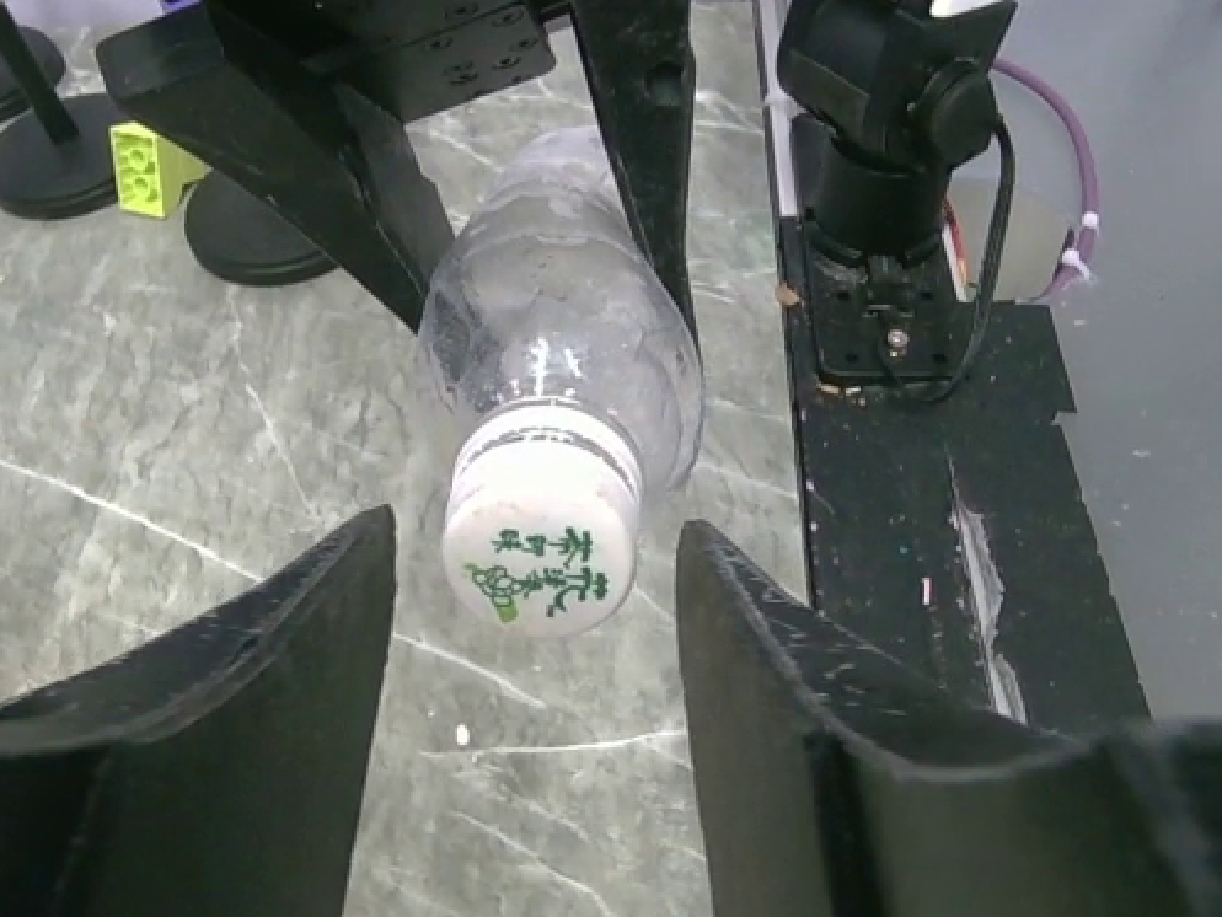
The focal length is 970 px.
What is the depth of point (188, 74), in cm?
14.1
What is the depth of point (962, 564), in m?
0.389
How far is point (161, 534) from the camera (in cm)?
42.7
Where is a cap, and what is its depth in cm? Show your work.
Position in the image: (547, 480)
Edges: (532, 635), (552, 405)
Size in pixels = √((552 − 532)² + (635 − 405)²) = 231 px
True size ≈ 3.6 cm
Depth = focal length × true size / size in pixels = 970 × 3.6 / 231 = 15.1 cm
